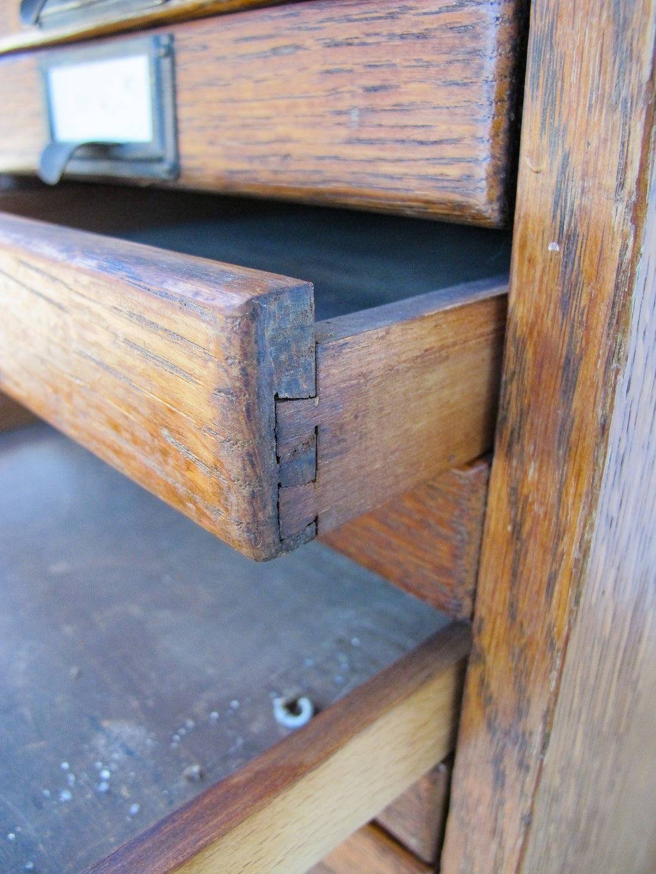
farther object (the spot at pixel [232, 441] | the paper label) ... the paper label
the metal label holder located at [117, 153] camera depth ... 48 centimeters
viewer distance to the spot at pixel [266, 30] ... 40 centimeters
the spot at pixel [269, 627] z-depth ... 51 centimeters
